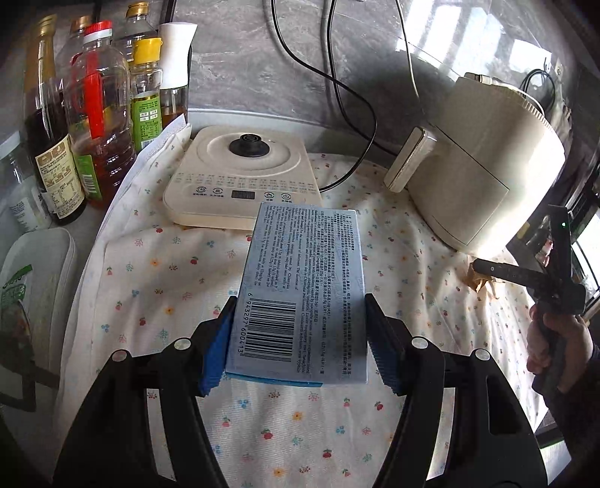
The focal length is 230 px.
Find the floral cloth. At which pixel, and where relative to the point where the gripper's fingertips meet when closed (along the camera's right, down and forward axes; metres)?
(169, 270), offset (-0.111, -0.009, 0.043)

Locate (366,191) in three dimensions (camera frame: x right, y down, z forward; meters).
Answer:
(0.100, -0.073, 0.331)

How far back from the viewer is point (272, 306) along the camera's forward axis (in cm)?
10.3

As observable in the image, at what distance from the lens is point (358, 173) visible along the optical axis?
0.357m

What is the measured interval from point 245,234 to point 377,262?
0.144m

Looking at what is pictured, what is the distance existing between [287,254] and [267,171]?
174mm

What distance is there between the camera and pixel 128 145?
19.4 cm

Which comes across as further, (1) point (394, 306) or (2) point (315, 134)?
(2) point (315, 134)

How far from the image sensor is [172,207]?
0.194 meters

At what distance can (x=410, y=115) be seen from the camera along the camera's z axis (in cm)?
36.9

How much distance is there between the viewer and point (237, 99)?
32.3cm

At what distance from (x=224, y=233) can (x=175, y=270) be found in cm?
5.9

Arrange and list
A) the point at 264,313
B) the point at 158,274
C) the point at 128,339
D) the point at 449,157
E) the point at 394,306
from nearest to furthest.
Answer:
the point at 264,313 → the point at 128,339 → the point at 158,274 → the point at 394,306 → the point at 449,157

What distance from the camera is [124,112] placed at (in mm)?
167

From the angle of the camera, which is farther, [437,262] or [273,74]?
[273,74]

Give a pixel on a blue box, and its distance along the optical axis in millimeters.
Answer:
(300,300), 107 millimeters

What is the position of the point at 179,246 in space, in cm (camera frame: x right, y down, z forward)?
(-10.9, 0.6, 18.9)

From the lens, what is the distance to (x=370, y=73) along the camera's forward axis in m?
0.307

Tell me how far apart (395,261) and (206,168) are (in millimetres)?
246
